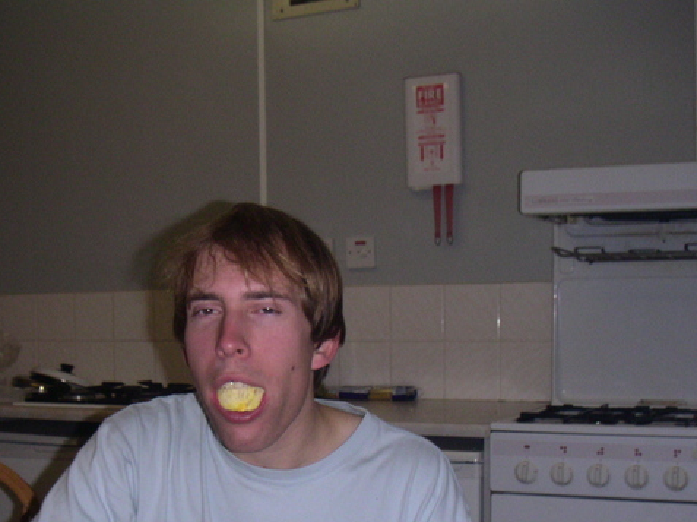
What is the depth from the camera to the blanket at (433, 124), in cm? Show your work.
Edges: (431, 75), (433, 187)
Actual span across the view ≈ 29.6 cm
Span in the image = √((433 - 431)² + (187 - 75)²) = 112 px
Focal length ≈ 1070 px
Distance = focal length × actual span / span in the image = 1070 × 29.6 / 112 = 282.8 cm
